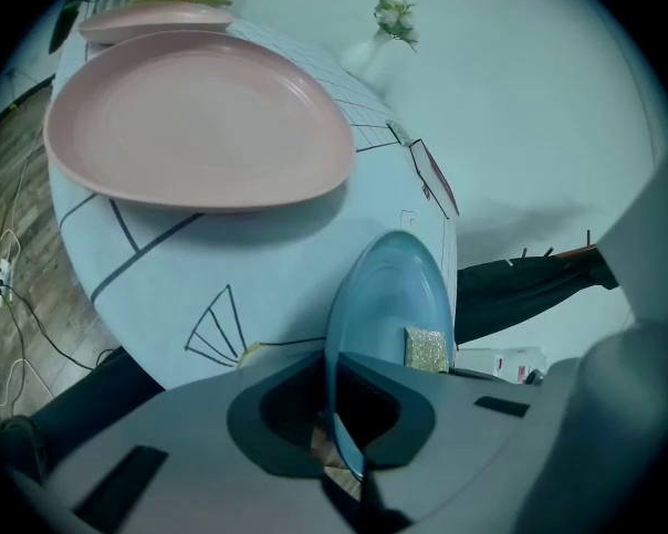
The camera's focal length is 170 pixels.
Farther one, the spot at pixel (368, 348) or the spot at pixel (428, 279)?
The spot at pixel (428, 279).

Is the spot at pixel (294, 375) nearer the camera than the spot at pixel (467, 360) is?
Yes.

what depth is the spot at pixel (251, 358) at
8.0 cm.

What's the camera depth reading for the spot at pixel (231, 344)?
7.5 cm.

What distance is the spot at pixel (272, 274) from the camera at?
10.0 cm.

